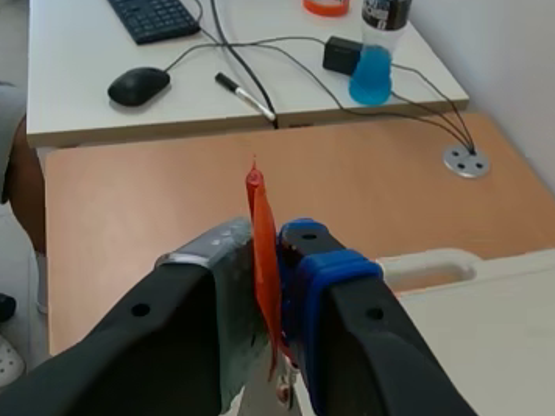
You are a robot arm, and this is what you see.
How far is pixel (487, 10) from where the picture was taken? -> Roughly 95.7 centimeters
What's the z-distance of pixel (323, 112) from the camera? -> Roughly 94.1 centimeters
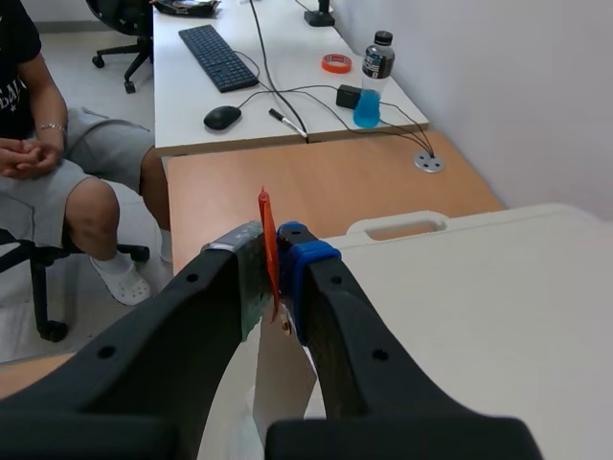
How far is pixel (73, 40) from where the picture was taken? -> Roughly 245.2 centimeters
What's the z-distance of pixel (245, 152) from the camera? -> Roughly 84.3 centimeters
